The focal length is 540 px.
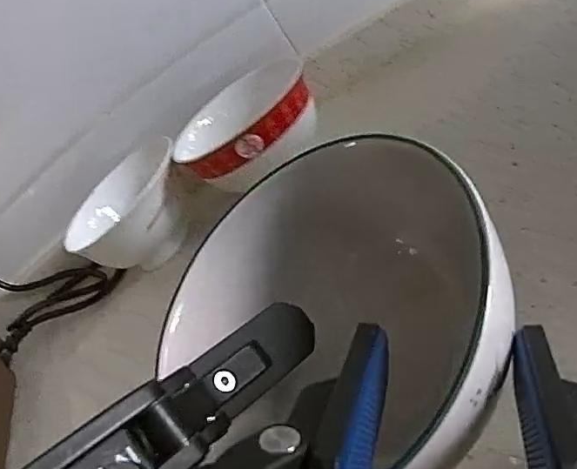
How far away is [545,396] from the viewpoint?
8.1 cm

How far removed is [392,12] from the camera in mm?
386

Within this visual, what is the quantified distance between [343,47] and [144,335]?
0.26 meters

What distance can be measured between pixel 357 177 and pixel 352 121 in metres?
0.22

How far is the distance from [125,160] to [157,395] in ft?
1.18

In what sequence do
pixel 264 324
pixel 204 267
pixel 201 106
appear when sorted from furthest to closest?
pixel 201 106, pixel 204 267, pixel 264 324

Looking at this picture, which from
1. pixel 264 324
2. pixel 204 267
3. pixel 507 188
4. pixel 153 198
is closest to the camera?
pixel 264 324

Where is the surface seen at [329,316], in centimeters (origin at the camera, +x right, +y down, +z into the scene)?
(1.2, 2.6, 16.7)

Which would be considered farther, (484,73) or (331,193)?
(484,73)

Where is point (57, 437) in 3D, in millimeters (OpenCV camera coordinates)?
(-166, 135, 325)

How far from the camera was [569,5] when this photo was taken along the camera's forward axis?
0.31m

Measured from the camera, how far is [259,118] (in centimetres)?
31.1

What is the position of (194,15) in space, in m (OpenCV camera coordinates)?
(-0.080, -0.164, 0.387)

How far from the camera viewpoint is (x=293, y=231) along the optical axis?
0.17 metres

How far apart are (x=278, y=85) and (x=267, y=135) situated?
7.4cm

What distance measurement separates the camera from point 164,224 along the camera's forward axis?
36.3cm

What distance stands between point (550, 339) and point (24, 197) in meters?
0.45

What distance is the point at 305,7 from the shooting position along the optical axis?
39.1cm

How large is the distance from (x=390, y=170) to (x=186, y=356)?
0.278ft

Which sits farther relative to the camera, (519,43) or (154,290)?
(154,290)

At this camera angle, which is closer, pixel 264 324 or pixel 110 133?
pixel 264 324

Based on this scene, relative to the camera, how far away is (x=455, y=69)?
0.34 m

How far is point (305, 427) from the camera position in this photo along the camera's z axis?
0.09m
